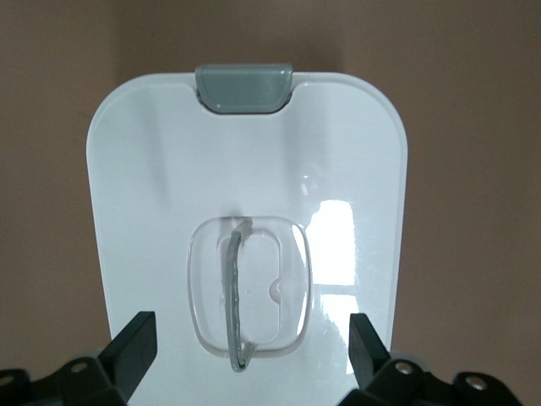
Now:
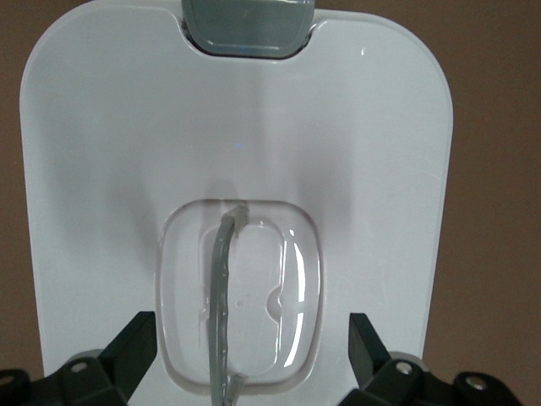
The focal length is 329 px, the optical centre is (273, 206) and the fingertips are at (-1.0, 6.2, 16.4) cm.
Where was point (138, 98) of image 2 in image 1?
[169, 148]
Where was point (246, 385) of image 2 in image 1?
[256, 350]
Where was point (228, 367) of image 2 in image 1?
[242, 337]
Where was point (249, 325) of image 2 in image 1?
[256, 307]
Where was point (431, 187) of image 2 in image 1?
[390, 201]
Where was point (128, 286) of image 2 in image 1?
[167, 280]
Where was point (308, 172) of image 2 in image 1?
[295, 194]
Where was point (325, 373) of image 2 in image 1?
[315, 341]
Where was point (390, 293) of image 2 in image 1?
[362, 282]
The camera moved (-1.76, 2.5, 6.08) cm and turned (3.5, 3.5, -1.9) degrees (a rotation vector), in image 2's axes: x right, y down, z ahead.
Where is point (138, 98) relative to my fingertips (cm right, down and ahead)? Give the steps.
In image 1: (169, 148)
Lens distortion: small
Without the rotation = (169, 148) rotated by (-3.5, -3.5, 1.9) degrees = (149, 164)
Shift in y = 164 - 98 = 66 px
Pixels from centre = 164 - 206 = -42 px
Depth = (focal length * move down - pixels from centre * move ahead) / shift = (329 * 2.5 - (-42) * 6.08) / 66 = (822.5 - (-255.36)) / 66 = 1077.86 / 66 = 16.3 cm
Right of the camera = (x - centre x) * depth / focal length = (138 - 273) * 16.3 / 329 = -6.7 cm
Down from the camera = (y - centre y) * depth / focal length = (98 - 206) * 16.3 / 329 = -5.4 cm
Offset = (right, down, depth) - fingertips = (-6.7, -5.4, 16.3) - (-1.0, 6.2, 16.4) = (-5.7, -11.6, -0.1) cm
Between the fingers? no
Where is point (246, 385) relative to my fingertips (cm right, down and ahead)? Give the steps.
In image 1: (256, 350)
Lens distortion: small
Without the rotation = (256, 350) rotated by (-3.5, -3.5, 1.9) degrees = (230, 375)
Shift in x = 230 - 246 = -16 px
Pixels from centre = 230 - 273 = -43 px
Depth = (focal length * move right - pixels from centre * move ahead) / shift = (329 * (-1.76) - (-43) * 6.08) / (-16) = (-579.04 - (-261.44)) / (-16) = -317.6 / (-16) = 19.9 cm
Right of the camera = (x - centre x) * depth / focal length = (246 - 273) * 19.9 / 329 = -1.6 cm
Down from the camera = (y - centre y) * depth / focal length = (385 - 206) * 19.9 / 329 = 10.8 cm
Offset = (right, down, depth) - fingertips = (-1.6, 10.8, 19.9) - (-1.0, 6.2, 16.4) = (-0.6, 4.6, 3.5) cm
Between the fingers? no
